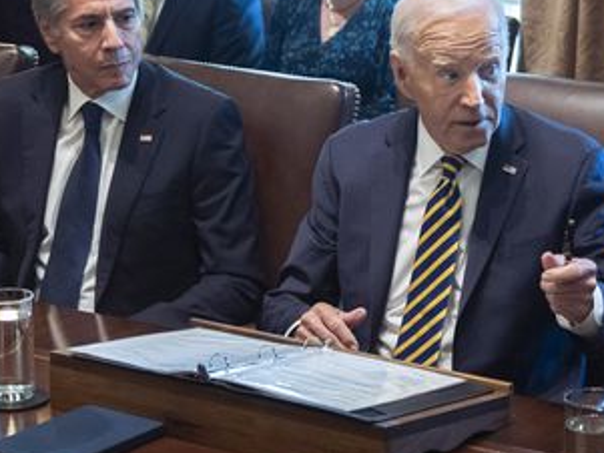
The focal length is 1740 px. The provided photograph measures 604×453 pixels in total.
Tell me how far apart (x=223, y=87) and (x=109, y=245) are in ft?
1.24

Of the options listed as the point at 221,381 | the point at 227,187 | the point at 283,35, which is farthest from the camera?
the point at 283,35

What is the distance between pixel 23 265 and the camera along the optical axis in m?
3.29

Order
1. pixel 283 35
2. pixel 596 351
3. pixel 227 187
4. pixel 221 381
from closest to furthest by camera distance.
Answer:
pixel 221 381 → pixel 596 351 → pixel 227 187 → pixel 283 35

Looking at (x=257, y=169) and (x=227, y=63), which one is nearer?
(x=257, y=169)

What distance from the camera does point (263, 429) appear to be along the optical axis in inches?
81.6

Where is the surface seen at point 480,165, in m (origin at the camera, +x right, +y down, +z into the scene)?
(0.28, -0.10, 2.75)

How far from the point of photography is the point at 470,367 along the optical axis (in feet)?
8.82

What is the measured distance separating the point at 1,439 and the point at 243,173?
1.14m

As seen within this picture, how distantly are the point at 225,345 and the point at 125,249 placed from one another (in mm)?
910

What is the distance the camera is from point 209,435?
2.13 m

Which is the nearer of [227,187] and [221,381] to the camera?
[221,381]

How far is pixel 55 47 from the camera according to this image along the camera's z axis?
330 cm

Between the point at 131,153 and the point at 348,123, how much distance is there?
0.40 meters

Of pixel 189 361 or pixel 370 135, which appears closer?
pixel 189 361

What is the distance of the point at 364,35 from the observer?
4337mm

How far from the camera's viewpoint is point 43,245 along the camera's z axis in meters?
3.31

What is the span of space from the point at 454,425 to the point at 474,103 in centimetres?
78

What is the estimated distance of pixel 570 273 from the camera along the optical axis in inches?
95.5

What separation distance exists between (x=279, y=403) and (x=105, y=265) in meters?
1.20

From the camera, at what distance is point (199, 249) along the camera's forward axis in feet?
10.6

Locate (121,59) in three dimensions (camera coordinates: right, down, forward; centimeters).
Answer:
(-33, -31, 322)

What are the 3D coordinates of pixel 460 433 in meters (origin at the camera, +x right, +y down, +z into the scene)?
(0.19, 0.25, 2.07)
